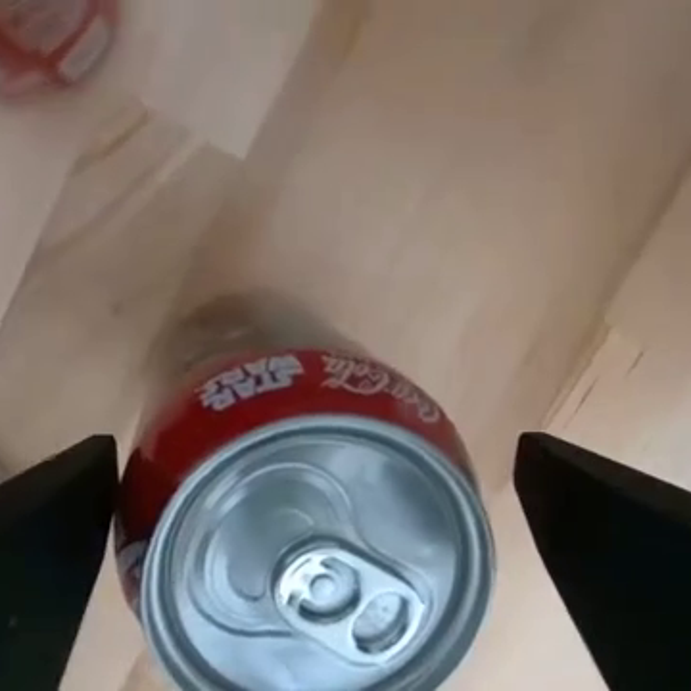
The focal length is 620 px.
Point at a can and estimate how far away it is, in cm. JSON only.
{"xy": [306, 536], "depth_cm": 9.1}
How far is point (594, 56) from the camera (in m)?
0.203
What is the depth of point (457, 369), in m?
0.218
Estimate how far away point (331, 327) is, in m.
0.210
